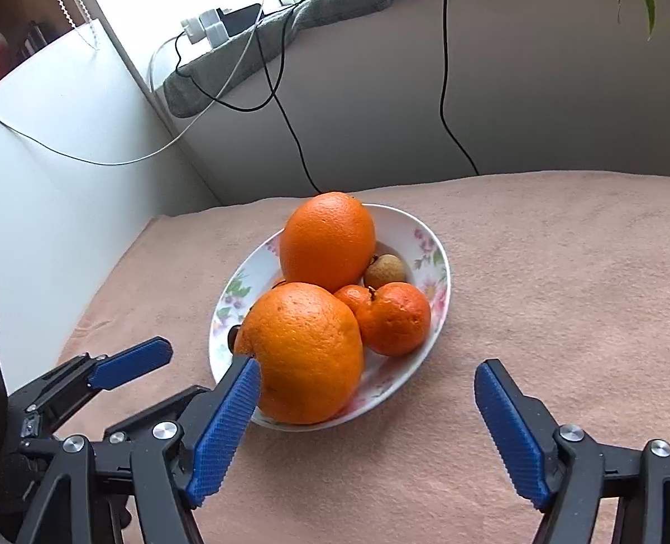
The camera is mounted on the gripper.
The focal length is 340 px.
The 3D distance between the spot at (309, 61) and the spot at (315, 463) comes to 16.7 inches.
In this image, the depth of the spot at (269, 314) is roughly 6.2 inches.
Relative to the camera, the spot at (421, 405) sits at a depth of 7.0 inches.
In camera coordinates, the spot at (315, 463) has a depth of 7.1 inches.
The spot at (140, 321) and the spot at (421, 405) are 13.3 inches apart.
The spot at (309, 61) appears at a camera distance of 14.8 inches.
